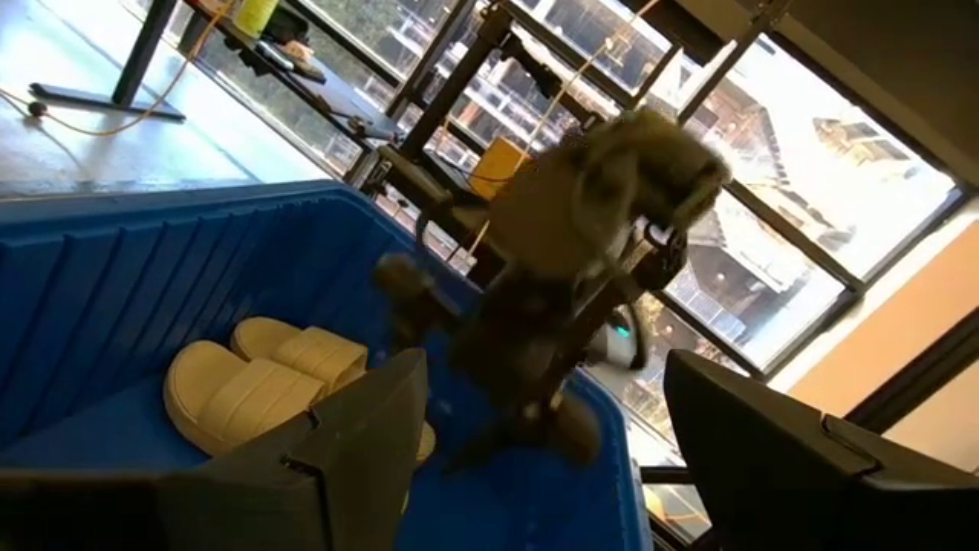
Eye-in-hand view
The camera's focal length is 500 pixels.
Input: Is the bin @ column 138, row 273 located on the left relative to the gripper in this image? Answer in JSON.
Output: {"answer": true}
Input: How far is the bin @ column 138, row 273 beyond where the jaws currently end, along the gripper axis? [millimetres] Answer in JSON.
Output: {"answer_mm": 210}
